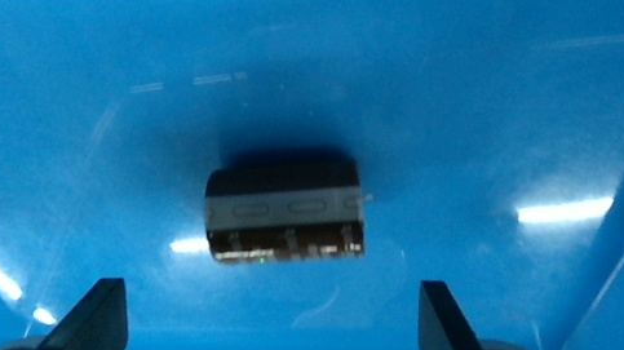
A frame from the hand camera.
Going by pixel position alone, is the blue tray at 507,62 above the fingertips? Yes.
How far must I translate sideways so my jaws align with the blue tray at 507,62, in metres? 0.067 m right.
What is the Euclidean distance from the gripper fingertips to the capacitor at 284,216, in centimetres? 4.2 cm.
